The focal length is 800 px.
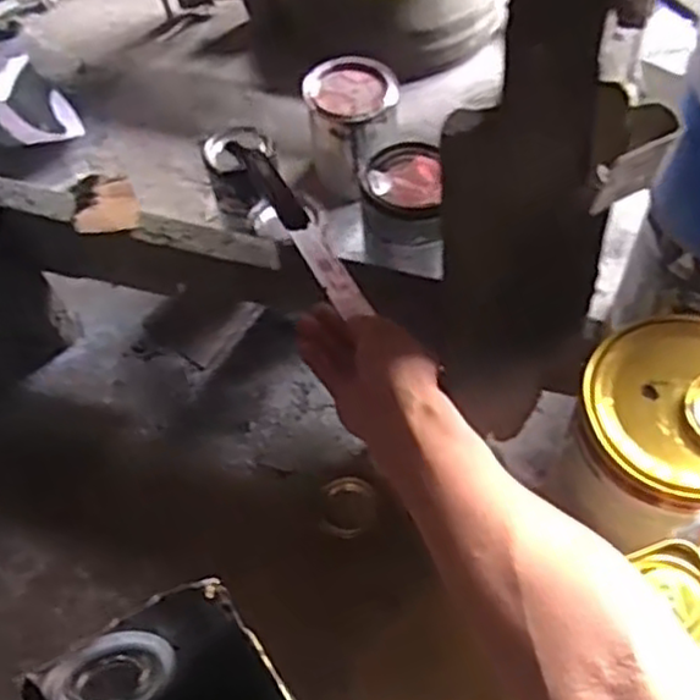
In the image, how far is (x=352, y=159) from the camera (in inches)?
37.82

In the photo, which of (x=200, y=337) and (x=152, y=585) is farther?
(x=200, y=337)

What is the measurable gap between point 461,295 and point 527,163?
161mm

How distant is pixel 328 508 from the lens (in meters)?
0.779

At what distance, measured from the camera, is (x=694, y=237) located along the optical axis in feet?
2.200

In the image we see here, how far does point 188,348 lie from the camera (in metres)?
0.909

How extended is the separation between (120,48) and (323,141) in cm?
40.3

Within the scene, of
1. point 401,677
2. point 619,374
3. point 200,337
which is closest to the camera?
point 619,374

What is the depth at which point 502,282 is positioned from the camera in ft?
2.005

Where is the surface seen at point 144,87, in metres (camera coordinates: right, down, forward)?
(-0.263, -0.330, 1.162)

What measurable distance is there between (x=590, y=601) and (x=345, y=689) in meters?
0.396

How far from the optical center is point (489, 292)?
2.060ft

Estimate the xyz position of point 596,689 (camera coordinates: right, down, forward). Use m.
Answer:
(0.106, 0.145, 0.316)

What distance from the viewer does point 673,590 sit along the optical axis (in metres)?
0.458

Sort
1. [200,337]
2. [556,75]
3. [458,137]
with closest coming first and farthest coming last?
[556,75]
[458,137]
[200,337]

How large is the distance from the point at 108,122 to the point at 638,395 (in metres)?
0.809

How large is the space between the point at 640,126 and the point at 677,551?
0.254 meters

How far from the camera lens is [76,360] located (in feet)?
2.968

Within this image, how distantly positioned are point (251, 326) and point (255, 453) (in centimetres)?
15.6

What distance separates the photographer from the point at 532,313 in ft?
2.108

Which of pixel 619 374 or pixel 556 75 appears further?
pixel 619 374

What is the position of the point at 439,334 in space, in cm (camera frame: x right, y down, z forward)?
(7.6, -1.0, 67.9)

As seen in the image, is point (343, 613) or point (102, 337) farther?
point (102, 337)
